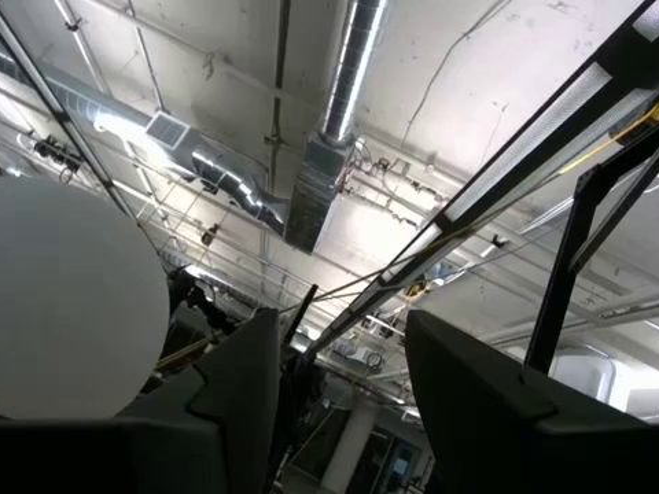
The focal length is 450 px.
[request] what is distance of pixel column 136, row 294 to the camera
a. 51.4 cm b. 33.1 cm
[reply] b.
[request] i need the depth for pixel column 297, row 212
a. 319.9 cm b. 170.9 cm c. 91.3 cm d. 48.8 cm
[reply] a.
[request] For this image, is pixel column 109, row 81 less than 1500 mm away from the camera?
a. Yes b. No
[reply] b.
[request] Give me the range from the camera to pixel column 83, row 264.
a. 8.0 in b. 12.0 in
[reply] b.
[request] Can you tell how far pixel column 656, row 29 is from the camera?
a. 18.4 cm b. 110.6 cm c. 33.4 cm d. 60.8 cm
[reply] b.
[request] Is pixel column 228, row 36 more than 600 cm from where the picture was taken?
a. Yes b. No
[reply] b.
